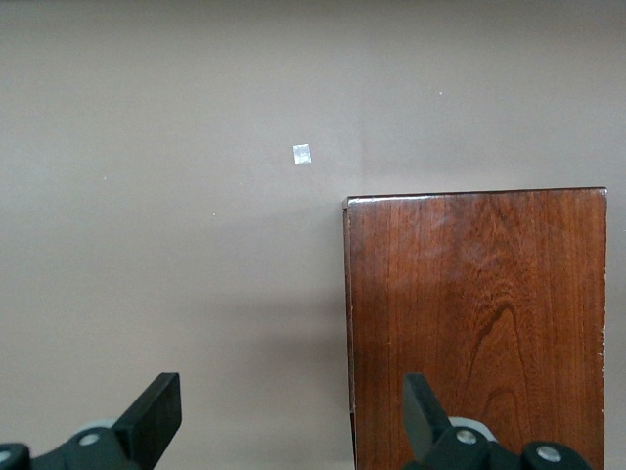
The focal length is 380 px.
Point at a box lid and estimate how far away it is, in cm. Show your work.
Pixel: (478, 322)
Endpoints: (348, 329), (602, 327)
Size in pixels = sqrt((602 - 348)^2 + (329 - 327)^2) = 254 px
True size ≈ 25.7 cm
Distance = focal length * true size / size in pixels = 380 * 25.7 / 254 = 38.4 cm
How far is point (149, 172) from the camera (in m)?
0.59
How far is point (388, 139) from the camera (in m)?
0.57
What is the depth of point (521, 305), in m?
0.38
